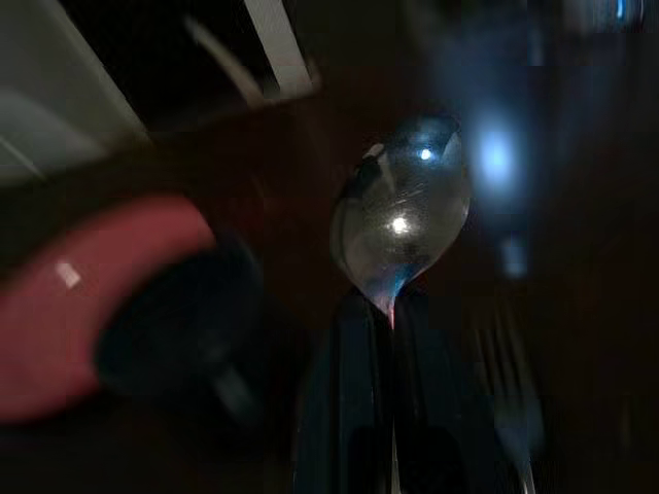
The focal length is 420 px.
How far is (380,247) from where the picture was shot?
0.104 meters

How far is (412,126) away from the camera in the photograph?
120 millimetres

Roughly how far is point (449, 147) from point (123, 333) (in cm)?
18.2

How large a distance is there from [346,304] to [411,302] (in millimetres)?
14

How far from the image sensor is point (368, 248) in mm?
105

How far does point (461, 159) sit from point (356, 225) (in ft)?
0.116

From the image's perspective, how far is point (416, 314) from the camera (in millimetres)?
87

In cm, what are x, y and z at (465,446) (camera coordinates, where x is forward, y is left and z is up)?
(6.3, -2.1, -3.1)

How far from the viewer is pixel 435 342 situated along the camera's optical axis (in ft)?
0.260

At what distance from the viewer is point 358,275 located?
107 mm

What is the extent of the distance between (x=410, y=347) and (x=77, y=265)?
40.9 centimetres

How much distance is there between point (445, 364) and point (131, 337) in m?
0.180

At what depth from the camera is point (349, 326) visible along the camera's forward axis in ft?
0.276

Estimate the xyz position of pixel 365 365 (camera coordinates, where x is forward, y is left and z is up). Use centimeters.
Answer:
(7.5, -0.6, -2.3)

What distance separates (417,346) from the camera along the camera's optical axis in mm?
78

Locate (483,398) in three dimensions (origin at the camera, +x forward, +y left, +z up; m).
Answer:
(0.070, -0.026, -0.026)

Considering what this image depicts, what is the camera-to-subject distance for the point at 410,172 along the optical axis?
10.9 centimetres
